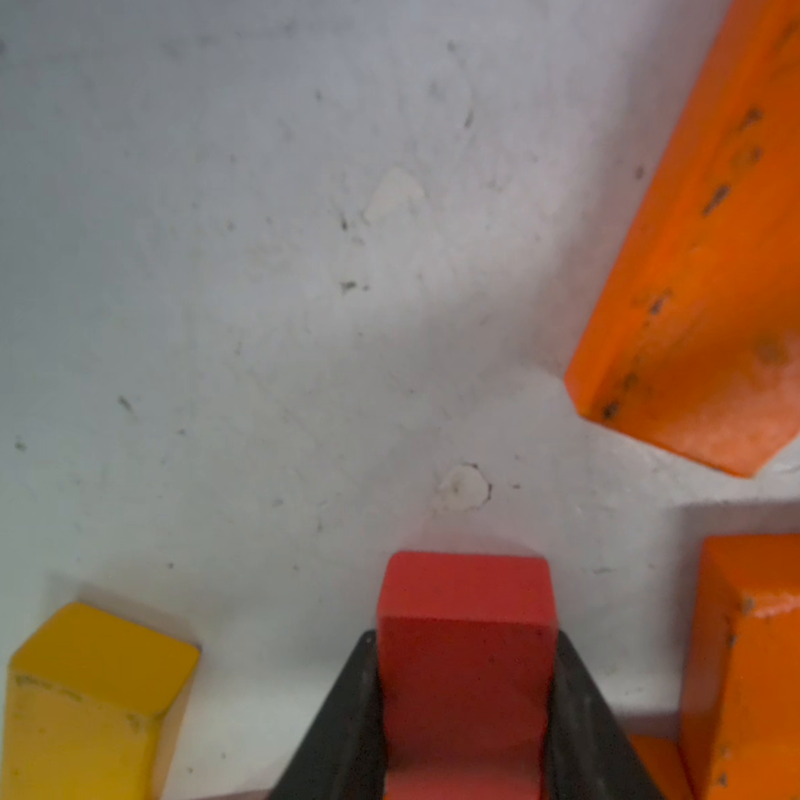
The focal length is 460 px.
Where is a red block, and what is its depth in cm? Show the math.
Pixel: (465, 609)
Endpoints: (380, 676), (552, 676)
Apparent size = 552 - 380 = 172 px
Physical size ≈ 2.9 cm
Distance = focal length × physical size / apparent size = 460 × 2.9 / 172 = 7.8 cm
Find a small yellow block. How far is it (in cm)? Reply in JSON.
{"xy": [99, 675], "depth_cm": 8.8}
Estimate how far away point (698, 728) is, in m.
0.09
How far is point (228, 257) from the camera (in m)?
0.07
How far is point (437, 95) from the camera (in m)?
0.06
